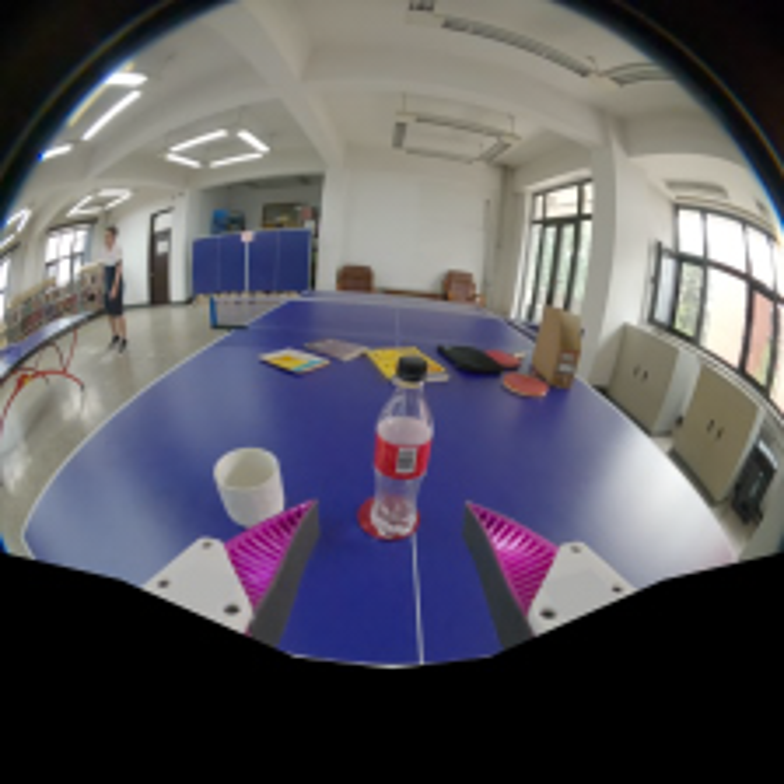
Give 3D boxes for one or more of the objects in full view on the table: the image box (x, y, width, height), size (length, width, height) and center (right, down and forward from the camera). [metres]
1. white cup: [214, 448, 70, 80]; [0.090, 0.089, 0.091]; [-0.195, 0.139, 0.376] m

